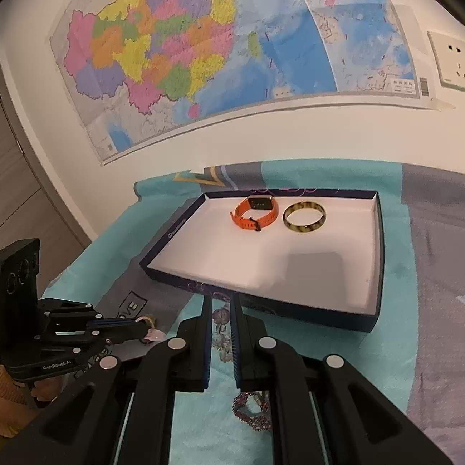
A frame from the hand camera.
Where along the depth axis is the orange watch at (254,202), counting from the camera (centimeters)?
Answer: Depth: 33.9 centimeters.
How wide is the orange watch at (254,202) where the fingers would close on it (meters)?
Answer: I'd say 0.069 meters.
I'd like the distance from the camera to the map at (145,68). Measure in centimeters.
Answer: It's roughly 34.1 centimeters from the lens.
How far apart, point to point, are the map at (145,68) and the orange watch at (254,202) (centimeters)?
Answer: Estimated: 38.8 centimeters.
